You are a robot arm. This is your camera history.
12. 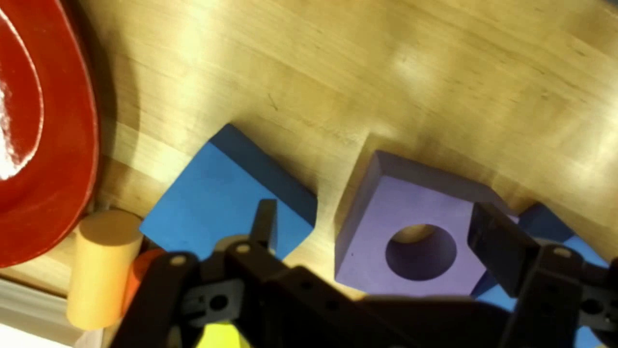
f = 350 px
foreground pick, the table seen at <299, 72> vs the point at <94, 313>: the table seen at <299, 72>
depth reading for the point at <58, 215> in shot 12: 232 millimetres
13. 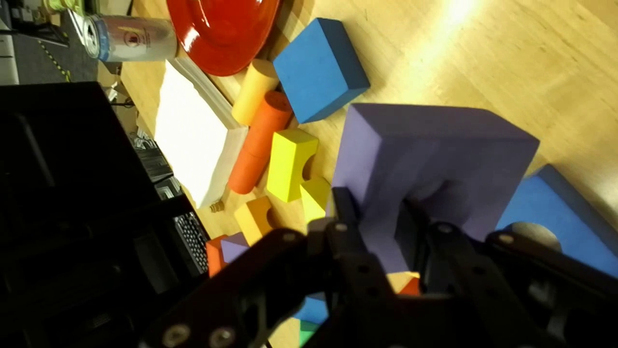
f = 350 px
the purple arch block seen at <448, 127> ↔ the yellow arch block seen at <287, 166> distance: 265 millimetres
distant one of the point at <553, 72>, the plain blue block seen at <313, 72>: the plain blue block seen at <313, 72>
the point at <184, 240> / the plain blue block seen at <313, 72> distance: 889 millimetres
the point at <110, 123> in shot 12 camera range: 230 millimetres
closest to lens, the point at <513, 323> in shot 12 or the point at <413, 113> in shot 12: the point at <513, 323> in shot 12
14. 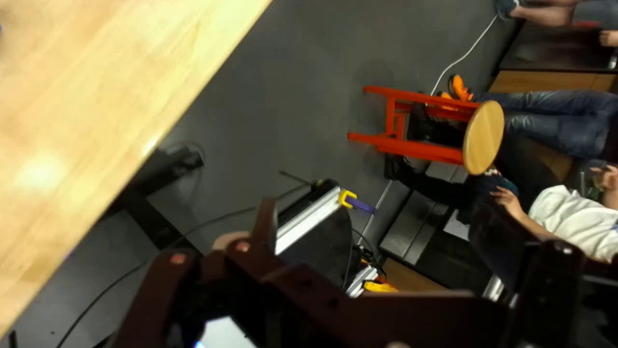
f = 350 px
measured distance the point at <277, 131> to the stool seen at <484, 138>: 1222 millimetres
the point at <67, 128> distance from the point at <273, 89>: 1630 millimetres
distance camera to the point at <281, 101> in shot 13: 417 millimetres
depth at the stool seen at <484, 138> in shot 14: 2108 millimetres
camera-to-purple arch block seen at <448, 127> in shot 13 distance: 150 millimetres
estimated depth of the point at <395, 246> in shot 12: 222 millimetres
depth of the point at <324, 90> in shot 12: 209 millimetres
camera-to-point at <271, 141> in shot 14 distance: 1960 millimetres
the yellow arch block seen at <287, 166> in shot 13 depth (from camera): 401 millimetres
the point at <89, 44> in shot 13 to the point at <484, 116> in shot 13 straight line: 544 millimetres
